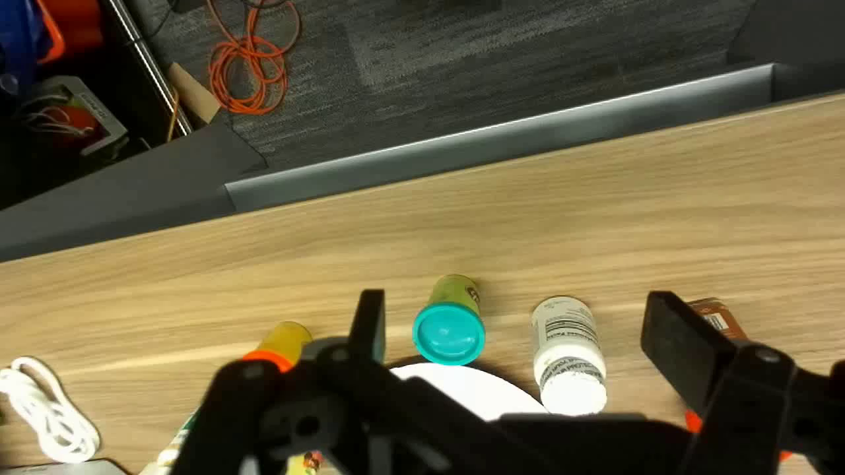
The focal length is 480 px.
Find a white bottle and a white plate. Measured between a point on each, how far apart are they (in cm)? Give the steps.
White bottle: pixel (570, 370), depth ~ 29.5 cm
White plate: pixel (479, 390), depth ~ 41.3 cm
Gap in the image plane ~ 6.4 cm
Depth gap = 41.3 - 29.5 = 11.8 cm
Total distance = sqrt(gap in the image plane**2 + depth gap**2) = sqrt(6.4**2 + 11.8**2) = 13.4 cm
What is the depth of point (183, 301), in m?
0.43
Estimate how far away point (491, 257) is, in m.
0.36
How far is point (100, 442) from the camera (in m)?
0.54
